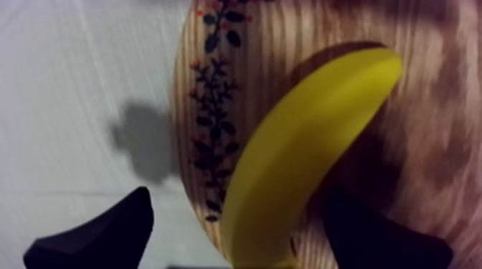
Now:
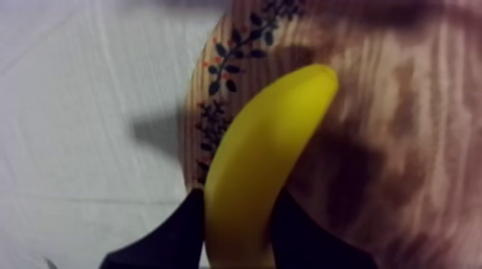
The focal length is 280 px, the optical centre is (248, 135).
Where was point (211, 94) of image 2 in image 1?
[208, 50]
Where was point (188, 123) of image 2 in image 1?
[181, 92]
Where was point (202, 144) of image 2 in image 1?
[199, 119]
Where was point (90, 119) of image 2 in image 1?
[68, 98]
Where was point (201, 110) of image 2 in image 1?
[196, 73]
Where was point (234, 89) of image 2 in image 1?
[238, 43]
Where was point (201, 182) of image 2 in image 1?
[200, 168]
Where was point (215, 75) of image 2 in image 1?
[212, 26]
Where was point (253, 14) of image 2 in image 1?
out of view
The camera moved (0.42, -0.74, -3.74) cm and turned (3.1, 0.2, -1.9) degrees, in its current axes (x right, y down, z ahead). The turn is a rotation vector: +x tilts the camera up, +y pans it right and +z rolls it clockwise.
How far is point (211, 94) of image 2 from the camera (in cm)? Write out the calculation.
In image 1: (208, 50)
Lens distortion: small
With the camera's turn undone = (208, 50) rotated by (-3.1, -0.2, 1.9) degrees = (210, 65)
Disparity in y = 65 − 94 = -29 px
Pixels from centre = 65 − 135 = -70 px
Depth = (focal length × move down − pixels from centre × move ahead) ÷ disparity = (280 × (-0.74) − (-70) × (-3.74)) ÷ (-29) = (-207.2 − 261.8) ÷ (-29) = -469 ÷ (-29) = 16.2 cm
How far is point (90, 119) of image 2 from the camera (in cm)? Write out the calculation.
In image 1: (68, 98)
Lens distortion: too large to triangulate
Depth ≈ 20.1 cm
